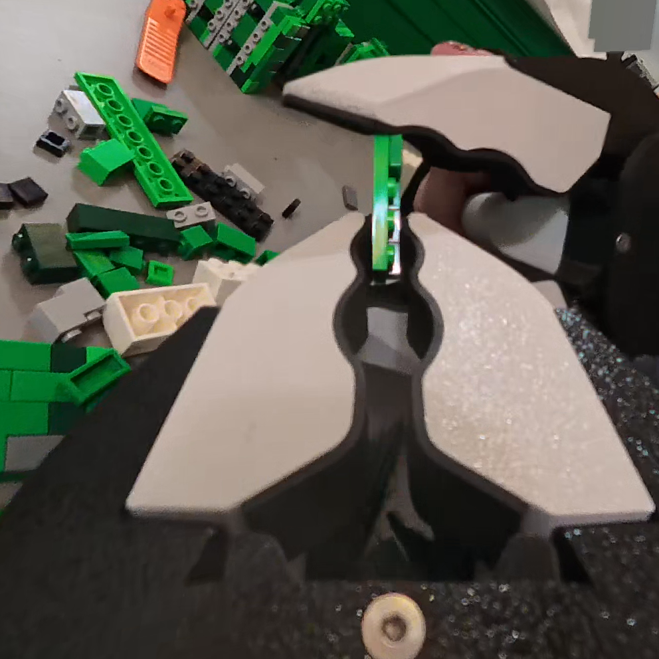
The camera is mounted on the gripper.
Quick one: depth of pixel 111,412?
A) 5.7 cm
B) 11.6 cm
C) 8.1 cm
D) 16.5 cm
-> C) 8.1 cm
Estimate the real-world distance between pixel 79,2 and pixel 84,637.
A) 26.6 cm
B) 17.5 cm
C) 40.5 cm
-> A) 26.6 cm
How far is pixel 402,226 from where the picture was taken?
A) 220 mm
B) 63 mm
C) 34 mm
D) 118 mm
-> D) 118 mm
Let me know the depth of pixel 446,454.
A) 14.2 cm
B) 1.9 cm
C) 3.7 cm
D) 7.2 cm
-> D) 7.2 cm
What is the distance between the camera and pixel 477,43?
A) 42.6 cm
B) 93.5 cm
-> A) 42.6 cm
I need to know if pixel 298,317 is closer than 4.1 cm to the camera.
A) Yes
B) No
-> B) No
